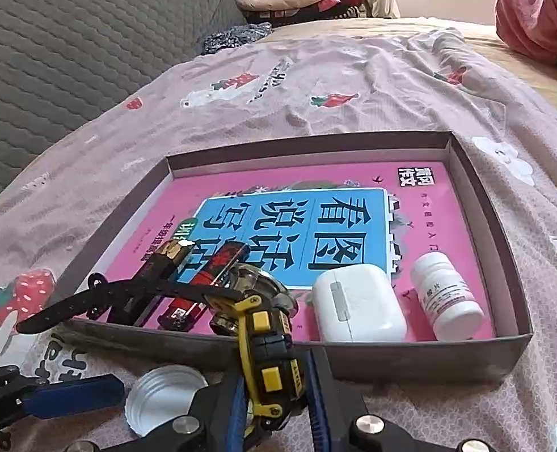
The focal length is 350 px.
Question: what depth is the spot at (247, 417) at
Reply in plain English.
Answer: The scene depth at the spot at (247, 417) is 8.9 centimetres.

Question: what depth is the spot at (208, 146) at
Reply in plain English.
Answer: The scene depth at the spot at (208, 146) is 45.3 centimetres.

Question: what depth is the spot at (239, 268) at
Reply in plain English.
Answer: The scene depth at the spot at (239, 268) is 17.8 centimetres.

Question: what depth is the spot at (427, 307) at
Reply in plain English.
Answer: The scene depth at the spot at (427, 307) is 16.1 centimetres.

Question: what depth is the spot at (83, 161) at
Reply in plain English.
Answer: The scene depth at the spot at (83, 161) is 50.8 centimetres.

Question: what depth is the spot at (481, 188) at
Reply in plain English.
Answer: The scene depth at the spot at (481, 188) is 21.5 centimetres.

Question: So is the spot at (421, 211) further from the camera than 20 centimetres, would you say? Write 1 for yes and 0 for no.
Answer: 1

Question: How much distance lies between the spot at (421, 211) and the spot at (208, 146), point to point? Reply in plain English.
Answer: Measured point to point, the spot at (421, 211) and the spot at (208, 146) are 30.2 centimetres apart.

